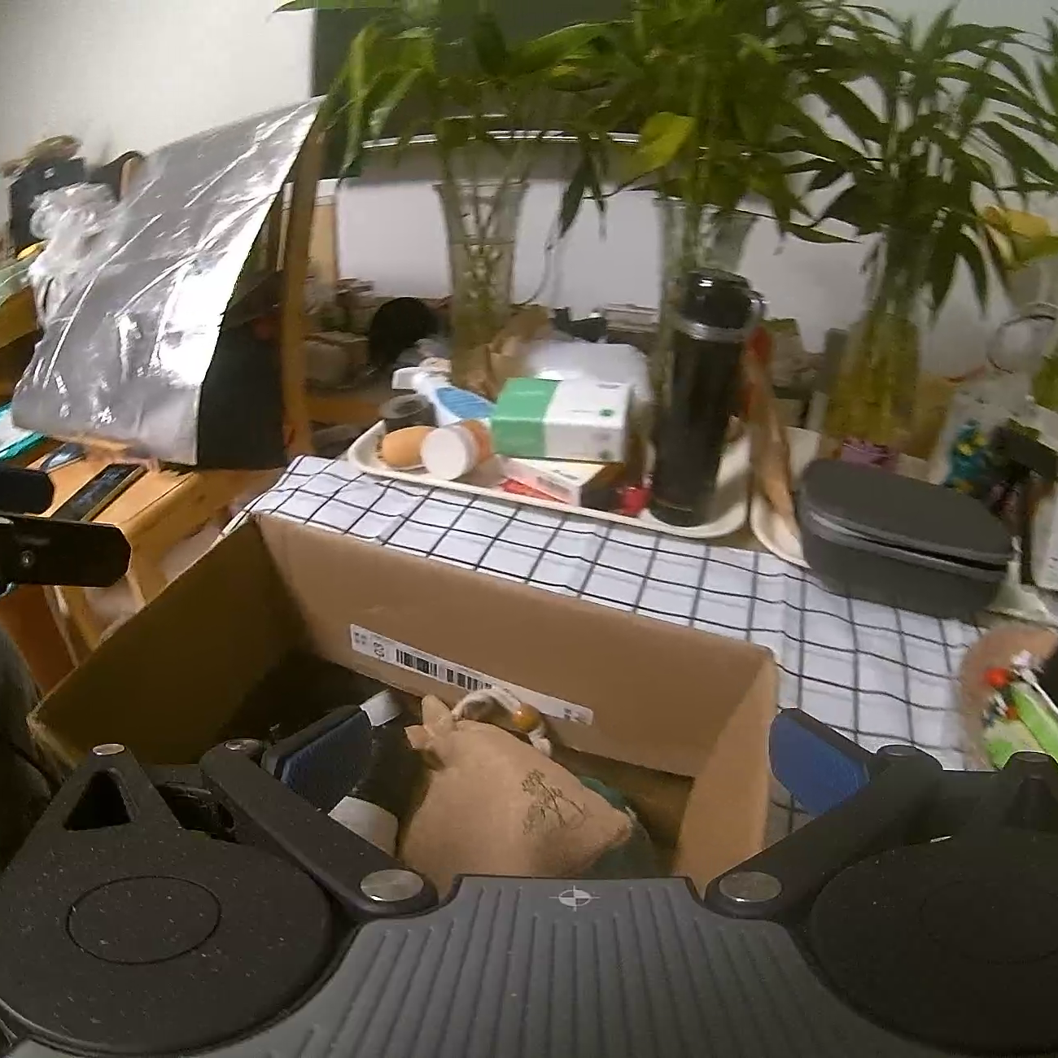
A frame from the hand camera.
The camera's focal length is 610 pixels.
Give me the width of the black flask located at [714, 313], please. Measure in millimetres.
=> 66 mm.
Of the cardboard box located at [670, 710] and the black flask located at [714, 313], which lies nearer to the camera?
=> The cardboard box.
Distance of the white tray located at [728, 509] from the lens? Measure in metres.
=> 0.596 m.
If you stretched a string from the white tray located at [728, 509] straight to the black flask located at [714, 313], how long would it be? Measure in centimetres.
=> 20.5 cm.
